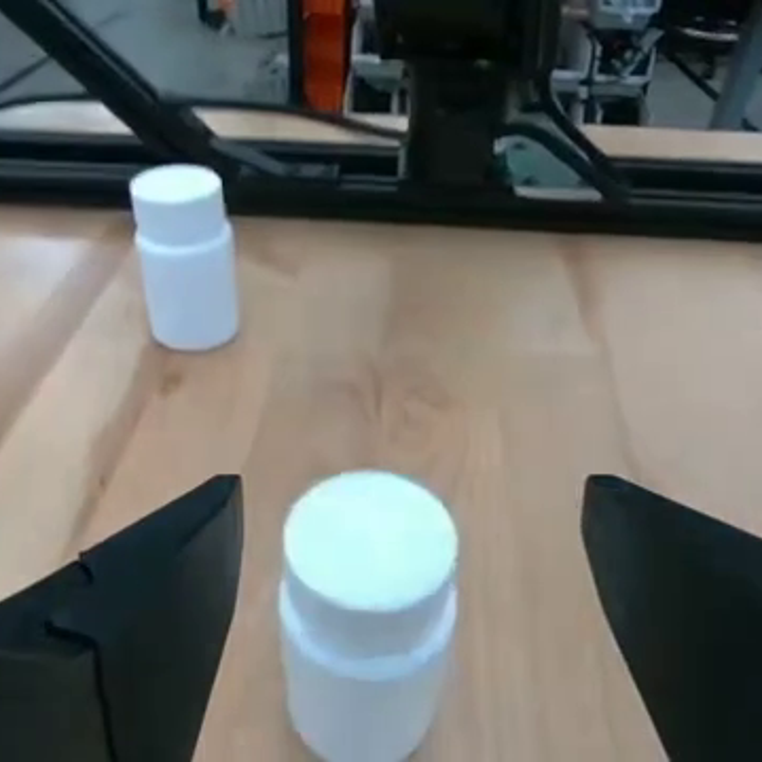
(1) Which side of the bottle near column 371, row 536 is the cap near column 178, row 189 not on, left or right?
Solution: Right.
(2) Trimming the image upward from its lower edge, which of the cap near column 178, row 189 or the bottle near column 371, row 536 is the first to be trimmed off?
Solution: The bottle.
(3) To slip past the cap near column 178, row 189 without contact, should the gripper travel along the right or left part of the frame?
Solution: Right.
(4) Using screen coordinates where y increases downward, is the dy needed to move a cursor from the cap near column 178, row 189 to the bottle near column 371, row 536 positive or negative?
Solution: Positive.
